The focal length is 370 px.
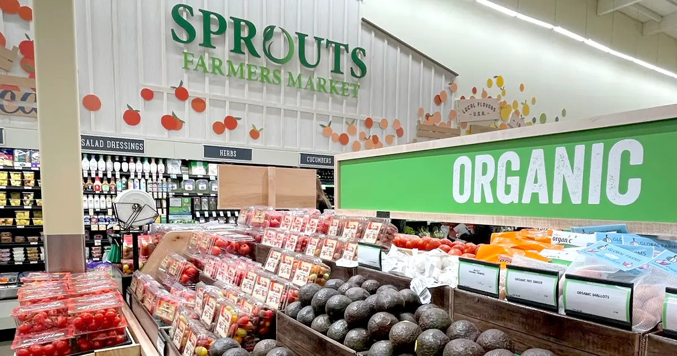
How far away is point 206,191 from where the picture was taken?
246 inches

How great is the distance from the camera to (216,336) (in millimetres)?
1585

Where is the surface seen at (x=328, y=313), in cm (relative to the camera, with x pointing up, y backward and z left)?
(-47, -129, 4)

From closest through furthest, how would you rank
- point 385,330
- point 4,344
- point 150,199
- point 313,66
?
point 385,330
point 150,199
point 4,344
point 313,66

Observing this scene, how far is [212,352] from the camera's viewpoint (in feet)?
4.51

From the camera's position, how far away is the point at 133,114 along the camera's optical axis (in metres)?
5.87

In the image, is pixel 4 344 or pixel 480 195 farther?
pixel 4 344

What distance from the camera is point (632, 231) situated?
86 cm

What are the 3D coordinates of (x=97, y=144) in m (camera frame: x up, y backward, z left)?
(0.49, -5.48, 3.55)

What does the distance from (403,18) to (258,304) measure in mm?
8096

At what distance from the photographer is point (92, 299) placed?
1.96m

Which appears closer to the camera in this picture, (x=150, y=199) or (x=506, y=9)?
(x=150, y=199)

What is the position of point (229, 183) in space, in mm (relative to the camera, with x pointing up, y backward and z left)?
(-52, -3238, 946)

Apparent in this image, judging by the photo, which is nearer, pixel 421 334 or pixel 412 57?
pixel 421 334

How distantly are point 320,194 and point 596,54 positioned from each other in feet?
37.4

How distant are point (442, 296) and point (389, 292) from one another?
17cm

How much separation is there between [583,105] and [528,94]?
2.80 metres

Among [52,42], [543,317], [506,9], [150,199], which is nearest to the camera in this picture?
[543,317]

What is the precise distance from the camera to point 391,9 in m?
8.28

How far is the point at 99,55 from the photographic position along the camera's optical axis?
18.5ft

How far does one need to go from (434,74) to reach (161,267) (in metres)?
7.76

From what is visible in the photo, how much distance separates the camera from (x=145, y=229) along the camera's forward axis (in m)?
4.39

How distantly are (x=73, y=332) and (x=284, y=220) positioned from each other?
4.30ft
